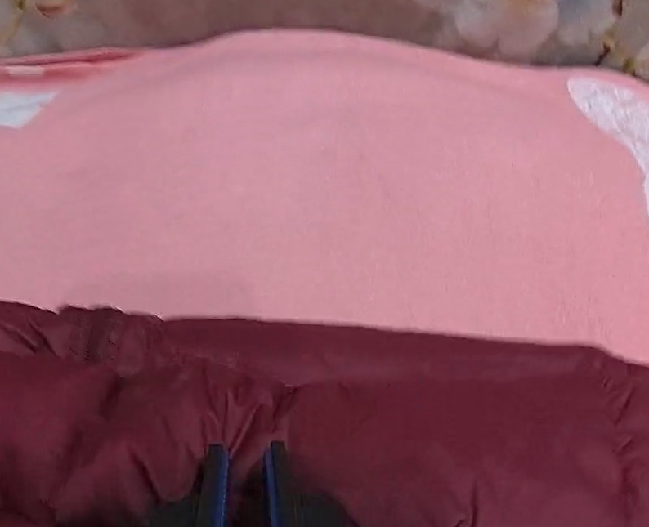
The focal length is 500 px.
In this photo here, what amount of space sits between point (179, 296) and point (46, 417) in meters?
0.126

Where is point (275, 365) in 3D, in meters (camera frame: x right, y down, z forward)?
(-0.015, 0.032, 0.158)

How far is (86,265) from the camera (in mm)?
261

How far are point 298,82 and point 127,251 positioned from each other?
0.634 feet

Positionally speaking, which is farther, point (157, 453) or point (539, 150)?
point (539, 150)

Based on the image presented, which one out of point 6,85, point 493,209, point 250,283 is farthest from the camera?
point 6,85

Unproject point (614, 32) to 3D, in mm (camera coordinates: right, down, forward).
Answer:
(297, -240, 411)

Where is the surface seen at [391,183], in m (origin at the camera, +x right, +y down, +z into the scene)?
(0.040, -0.048, 0.297)

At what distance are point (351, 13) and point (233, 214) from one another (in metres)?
0.266

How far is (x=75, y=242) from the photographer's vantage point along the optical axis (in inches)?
10.85

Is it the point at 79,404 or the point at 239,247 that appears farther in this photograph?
the point at 239,247

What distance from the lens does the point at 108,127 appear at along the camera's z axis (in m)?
0.359

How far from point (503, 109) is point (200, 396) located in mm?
338

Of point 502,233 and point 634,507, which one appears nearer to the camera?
point 634,507

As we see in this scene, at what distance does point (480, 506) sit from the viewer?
11.4cm

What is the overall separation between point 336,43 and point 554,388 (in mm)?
377

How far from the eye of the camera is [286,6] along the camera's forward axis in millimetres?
427

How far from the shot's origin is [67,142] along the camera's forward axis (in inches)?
13.83

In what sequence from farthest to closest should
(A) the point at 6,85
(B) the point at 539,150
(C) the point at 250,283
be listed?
(A) the point at 6,85
(B) the point at 539,150
(C) the point at 250,283

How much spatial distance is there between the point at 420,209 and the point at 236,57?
235 millimetres

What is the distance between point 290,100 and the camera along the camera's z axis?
1.179 ft

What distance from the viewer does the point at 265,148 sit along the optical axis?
32.6cm

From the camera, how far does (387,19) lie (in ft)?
1.443
